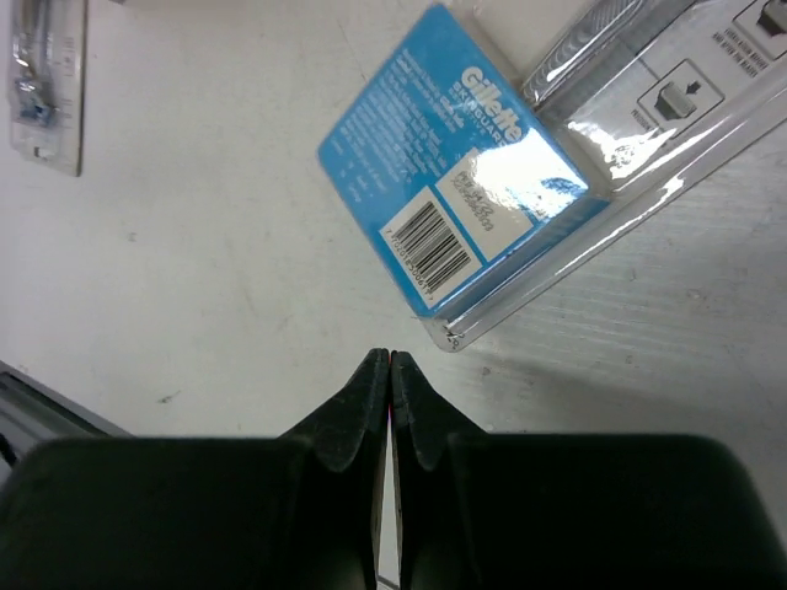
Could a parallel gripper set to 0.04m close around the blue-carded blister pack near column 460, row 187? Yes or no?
No.
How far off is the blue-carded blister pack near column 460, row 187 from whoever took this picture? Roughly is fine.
Its depth is about 15cm.
